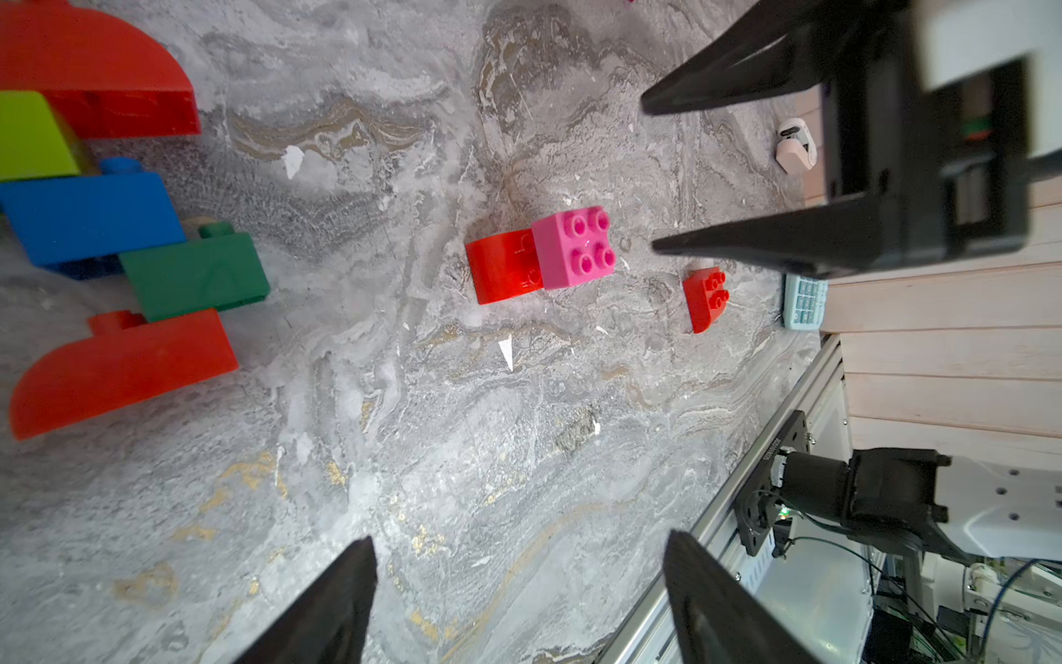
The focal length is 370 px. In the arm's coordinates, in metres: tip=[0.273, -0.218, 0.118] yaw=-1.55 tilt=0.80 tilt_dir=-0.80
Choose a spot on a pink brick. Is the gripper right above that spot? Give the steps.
Pink brick: pixel (577, 257)
Spot straight below the gripper: (392, 462)
Error right in the image ≈ 0.060 m
Error up in the image ≈ 0.088 m
Image right, in the arm's axes = (cos(yaw), sin(yaw)) = (cos(-1.55), sin(-1.55)) = (0.021, -1.000)
Image up, in the arm's axes = (-sin(yaw), cos(yaw)) = (1.000, 0.021)
Move = error right * image right + error up * image up = 0.060 * (0.021, -1.000) + 0.088 * (1.000, 0.021) = (0.089, -0.058) m
Target = tip + move = (0.273, -0.218) + (0.089, -0.058) = (0.362, -0.276) m
Length of the move = sqrt(0.089^2 + (-0.058)^2) = 0.106 m
Lined up (within 0.02 m)? 0.106 >= 0.02, so no
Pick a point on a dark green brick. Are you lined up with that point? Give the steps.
Dark green brick: pixel (186, 278)
Spot straight below the gripper: (392, 462)
Error right in the image ≈ -0.073 m
Error up in the image ≈ 0.070 m
Image right, in the arm's axes = (cos(yaw), sin(yaw)) = (cos(-1.55), sin(-1.55)) = (0.021, -1.000)
Image up, in the arm's axes = (-sin(yaw), cos(yaw)) = (1.000, 0.021)
Move = error right * image right + error up * image up = -0.073 * (0.021, -1.000) + 0.070 * (1.000, 0.021) = (0.068, 0.074) m
Target = tip + move = (0.273, -0.218) + (0.068, 0.074) = (0.341, -0.144) m
Length of the move = sqrt(0.068^2 + 0.074^2) = 0.100 m
Lined up (within 0.02 m)? 0.100 >= 0.02, so no
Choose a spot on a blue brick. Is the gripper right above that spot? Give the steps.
Blue brick: pixel (79, 219)
Spot straight below the gripper: (392, 462)
Error right in the image ≈ -0.093 m
Error up in the image ≈ 0.081 m
Image right, in the arm's axes = (cos(yaw), sin(yaw)) = (cos(-1.55), sin(-1.55)) = (0.021, -1.000)
Image up, in the arm's axes = (-sin(yaw), cos(yaw)) = (1.000, 0.021)
Move = error right * image right + error up * image up = -0.093 * (0.021, -1.000) + 0.081 * (1.000, 0.021) = (0.079, 0.095) m
Target = tip + move = (0.273, -0.218) + (0.079, 0.095) = (0.352, -0.123) m
Length of the move = sqrt(0.079^2 + 0.095^2) = 0.124 m
Lined up (within 0.02 m)? 0.124 >= 0.02, so no
